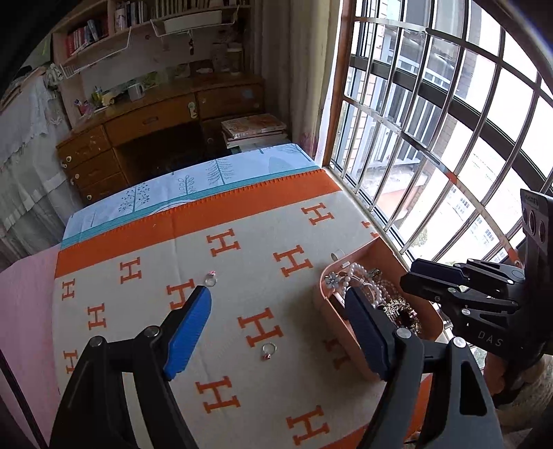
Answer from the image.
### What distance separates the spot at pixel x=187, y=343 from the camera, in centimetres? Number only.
8.0

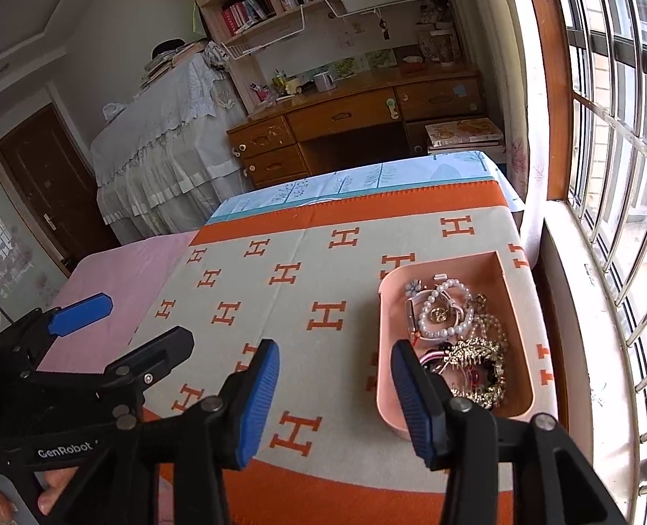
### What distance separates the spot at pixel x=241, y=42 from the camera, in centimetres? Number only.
130.9

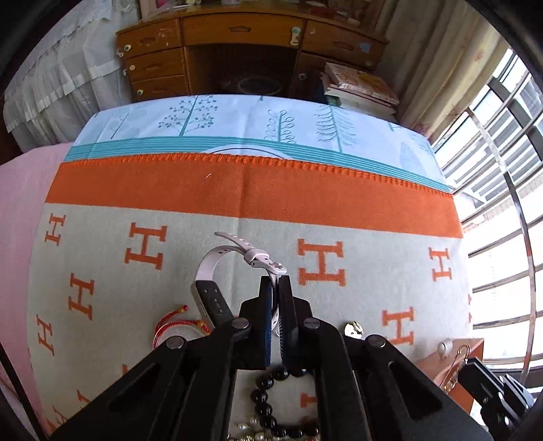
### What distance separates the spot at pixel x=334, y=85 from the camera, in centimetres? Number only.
53.2

